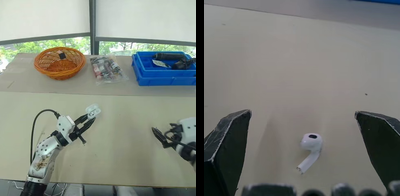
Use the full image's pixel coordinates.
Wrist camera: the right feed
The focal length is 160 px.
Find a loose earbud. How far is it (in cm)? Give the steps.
Location: (310, 147)
Edges: (307, 169), (313, 133)
Apparent size = √((313 - 307)² + (169 - 133)²) = 36 px
Physical size ≈ 2.6 cm
Depth = focal length · physical size / apparent size = 160 · 2.6 / 36 = 11.6 cm
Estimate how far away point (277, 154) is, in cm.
11.4
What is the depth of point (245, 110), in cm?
9.9
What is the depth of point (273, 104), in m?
0.140
